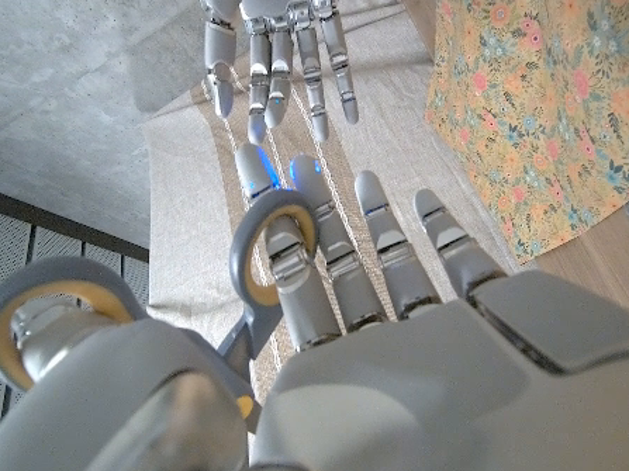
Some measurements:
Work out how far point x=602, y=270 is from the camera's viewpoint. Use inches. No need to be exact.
13 in
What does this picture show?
It shows two grey robotic hands over a striped beige cloth, one of them with its digits through scissor handles, beside a floral-patterned sheet.
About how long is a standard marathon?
A standard marathon is about 42.2 kilometres long.
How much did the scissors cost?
I can't tell from the photo.
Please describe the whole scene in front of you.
My metallic robot hand is in the foreground, with a thumb and a finger through the grey and yellow handles of a pair of scissors. Another robotic hand reaches in from the top, above a beige striped cloth. A floral-patterned sheet lies on the right over a wood surface, and there is a grey concrete-like surface on the left.
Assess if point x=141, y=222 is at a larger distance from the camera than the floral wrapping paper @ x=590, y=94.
yes
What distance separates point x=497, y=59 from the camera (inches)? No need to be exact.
14 in
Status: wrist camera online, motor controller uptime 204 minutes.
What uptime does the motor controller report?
The motor controller reports an uptime of 204 minutes.
